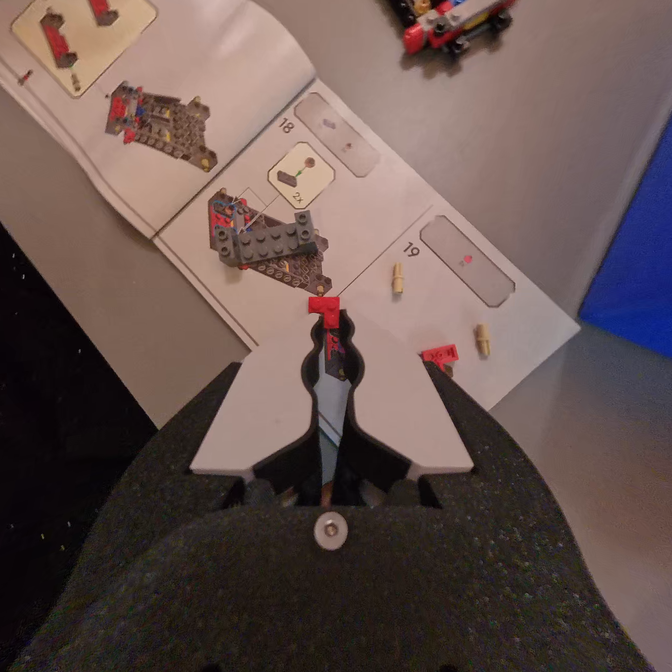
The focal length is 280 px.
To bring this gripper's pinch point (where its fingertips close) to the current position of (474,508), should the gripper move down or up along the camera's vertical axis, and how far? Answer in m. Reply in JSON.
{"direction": "down", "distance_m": 0.044}

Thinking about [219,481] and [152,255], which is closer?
[219,481]

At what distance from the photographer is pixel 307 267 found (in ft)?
0.49

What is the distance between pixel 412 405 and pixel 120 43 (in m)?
0.25

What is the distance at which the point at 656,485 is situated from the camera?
0.440ft

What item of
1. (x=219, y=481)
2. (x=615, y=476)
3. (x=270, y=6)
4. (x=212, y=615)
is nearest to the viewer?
(x=212, y=615)

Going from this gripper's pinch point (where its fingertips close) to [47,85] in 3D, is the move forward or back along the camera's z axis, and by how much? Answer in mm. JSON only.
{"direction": "forward", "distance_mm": 22}

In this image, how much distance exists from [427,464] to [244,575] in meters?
0.04

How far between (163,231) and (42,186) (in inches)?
3.24

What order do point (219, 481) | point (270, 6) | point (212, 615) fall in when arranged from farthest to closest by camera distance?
point (270, 6), point (219, 481), point (212, 615)

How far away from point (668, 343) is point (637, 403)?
0.118ft

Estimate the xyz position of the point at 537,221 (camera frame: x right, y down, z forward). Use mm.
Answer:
(103, -58, 144)

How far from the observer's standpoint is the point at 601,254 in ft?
0.46

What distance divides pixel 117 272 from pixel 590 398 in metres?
0.26

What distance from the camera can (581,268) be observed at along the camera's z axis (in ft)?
0.46

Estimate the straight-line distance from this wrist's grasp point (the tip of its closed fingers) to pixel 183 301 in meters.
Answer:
0.08

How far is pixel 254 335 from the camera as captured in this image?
5.91 inches

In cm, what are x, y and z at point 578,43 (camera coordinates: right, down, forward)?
(12.5, -15.1, 14.6)

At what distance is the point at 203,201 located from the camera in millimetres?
154

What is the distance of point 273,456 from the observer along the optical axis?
6.6cm

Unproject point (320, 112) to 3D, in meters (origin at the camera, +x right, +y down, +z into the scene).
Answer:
(-0.008, -0.121, 0.152)

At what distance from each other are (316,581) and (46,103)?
271 mm

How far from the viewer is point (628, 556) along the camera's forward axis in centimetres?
13.4

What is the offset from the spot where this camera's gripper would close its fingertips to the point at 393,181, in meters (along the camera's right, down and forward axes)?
(0.031, -0.072, 0.005)

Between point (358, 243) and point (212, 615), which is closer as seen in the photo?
point (212, 615)

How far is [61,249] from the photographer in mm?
162

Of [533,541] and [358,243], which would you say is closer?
[533,541]
